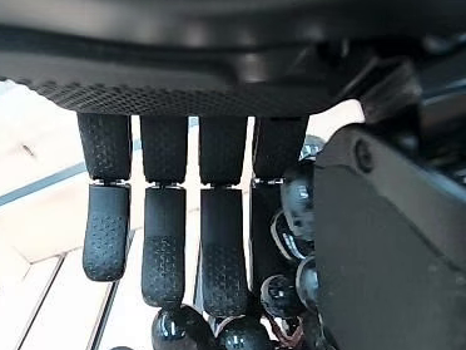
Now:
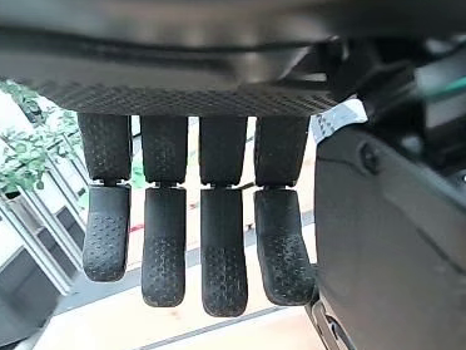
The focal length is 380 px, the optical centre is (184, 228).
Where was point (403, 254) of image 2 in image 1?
on the gripper
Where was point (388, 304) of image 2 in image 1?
on the gripper
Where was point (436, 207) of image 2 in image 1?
on the gripper
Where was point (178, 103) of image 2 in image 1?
on the gripper
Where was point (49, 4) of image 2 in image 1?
on the gripper
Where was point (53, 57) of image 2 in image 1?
on the gripper
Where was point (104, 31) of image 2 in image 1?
on the gripper
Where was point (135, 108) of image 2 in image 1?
on the gripper
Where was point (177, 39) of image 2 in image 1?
on the gripper
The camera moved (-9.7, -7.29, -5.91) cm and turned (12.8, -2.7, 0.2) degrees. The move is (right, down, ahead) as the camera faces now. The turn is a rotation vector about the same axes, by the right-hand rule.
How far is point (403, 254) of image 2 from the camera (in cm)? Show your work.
In image 1: it moves with the camera, so can't triangulate
Depth ≈ 6.2 cm
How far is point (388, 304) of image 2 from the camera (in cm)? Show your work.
In image 1: it moves with the camera, so can't triangulate
Depth ≈ 7.1 cm
